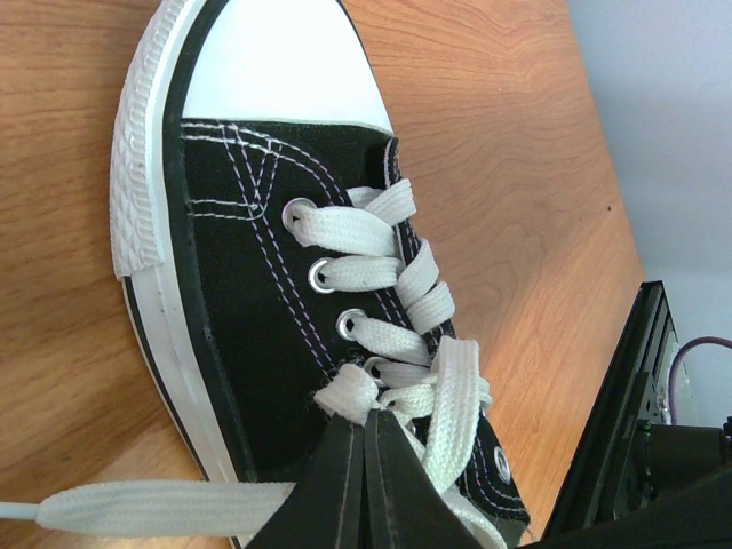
Seen from the camera, the point at 225,295 lies at a depth of 11 cm.
Seen from the camera, the point at 604,334 lies at a depth of 40 cm.
Seen from the camera, the point at 660,124 lies at a depth of 55 cm.
Seen from the camera, the point at 681,398 lies at a depth of 56 cm.
